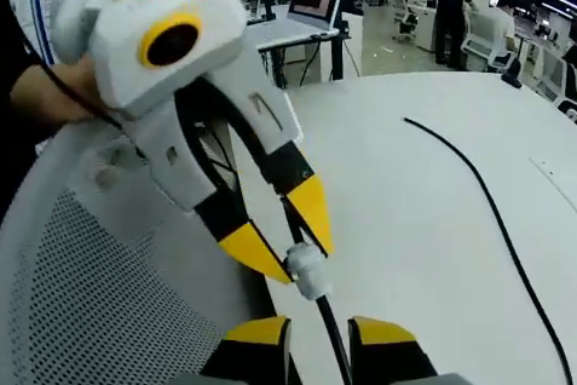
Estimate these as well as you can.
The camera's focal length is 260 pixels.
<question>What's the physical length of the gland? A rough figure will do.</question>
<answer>3 cm</answer>
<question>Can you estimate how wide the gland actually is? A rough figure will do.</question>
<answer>2 cm</answer>
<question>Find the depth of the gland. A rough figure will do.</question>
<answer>14 cm</answer>
